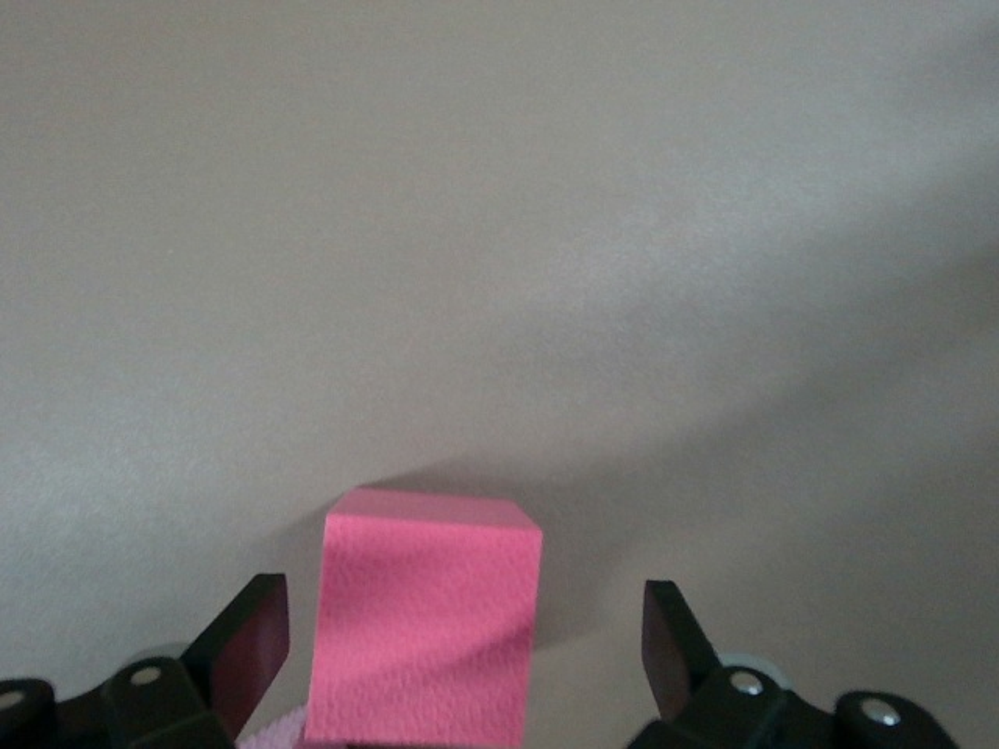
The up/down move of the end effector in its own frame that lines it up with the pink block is 0.3 inches up.
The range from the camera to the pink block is 6.3 inches.
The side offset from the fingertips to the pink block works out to 0.4 inches left.
